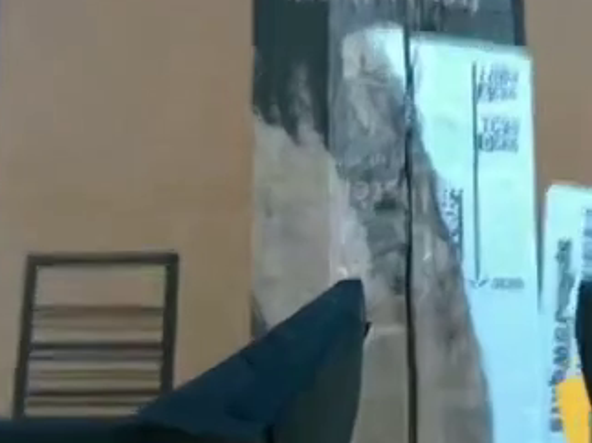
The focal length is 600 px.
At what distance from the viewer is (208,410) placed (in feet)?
0.207

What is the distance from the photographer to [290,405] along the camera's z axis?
65 mm

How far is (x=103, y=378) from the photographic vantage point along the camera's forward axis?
10.27 inches

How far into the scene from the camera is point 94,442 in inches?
1.51

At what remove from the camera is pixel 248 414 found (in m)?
0.062

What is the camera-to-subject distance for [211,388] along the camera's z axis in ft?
0.224

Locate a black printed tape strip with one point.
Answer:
(367, 145)

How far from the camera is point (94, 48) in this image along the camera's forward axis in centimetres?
28.8
